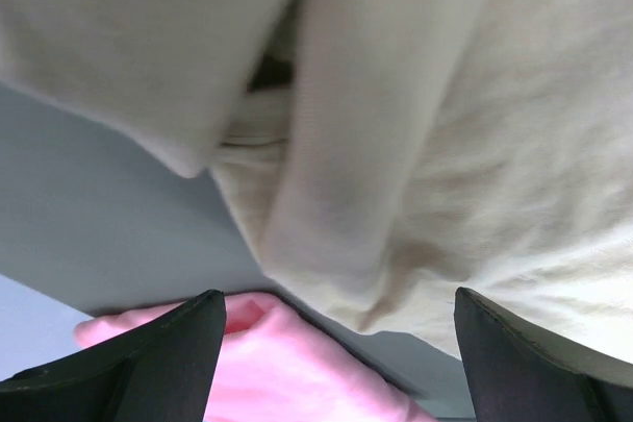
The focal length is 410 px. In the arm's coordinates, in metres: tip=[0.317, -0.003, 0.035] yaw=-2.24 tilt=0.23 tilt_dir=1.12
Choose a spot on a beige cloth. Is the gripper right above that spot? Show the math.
Beige cloth: pixel (453, 142)
Going straight down, the gripper lands at: (341, 284)
Error right in the image ≈ 0.028 m
Error up in the image ≈ 0.060 m
Image right, in the arm's axes = (cos(yaw), sin(yaw)) = (cos(-2.24), sin(-2.24)) = (-0.620, -0.784)
Image up, in the arm's axes = (-sin(yaw), cos(yaw)) = (0.784, -0.620)
Move = error right · image right + error up · image up = 0.028 · (-0.620, -0.784) + 0.060 · (0.784, -0.620) = (0.030, -0.059) m
New position = tip + move = (0.317, -0.003) + (0.030, -0.059) = (0.347, -0.062) m
Length of the move = √(0.030² + (-0.059)²) = 0.066 m
Lined up (within 0.02 m)? 0.066 ≥ 0.02, so no
